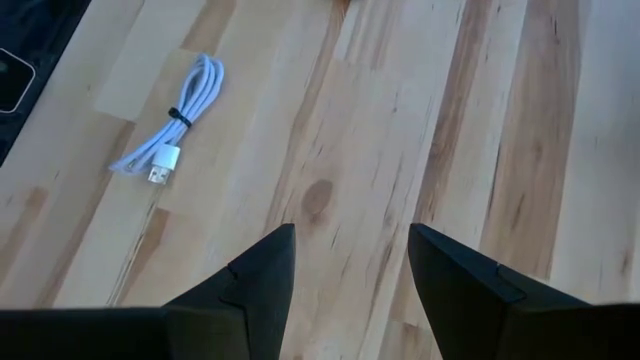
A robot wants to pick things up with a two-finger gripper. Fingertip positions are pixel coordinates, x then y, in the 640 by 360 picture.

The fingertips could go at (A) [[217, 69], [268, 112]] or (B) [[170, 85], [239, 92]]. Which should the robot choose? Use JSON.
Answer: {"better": "B", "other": "finger_hits_object"}

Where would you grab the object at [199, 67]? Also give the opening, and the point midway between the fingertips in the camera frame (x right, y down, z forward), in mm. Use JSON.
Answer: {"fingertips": [[163, 120], [198, 131]], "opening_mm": 31, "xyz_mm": [-108, -41, 241]}

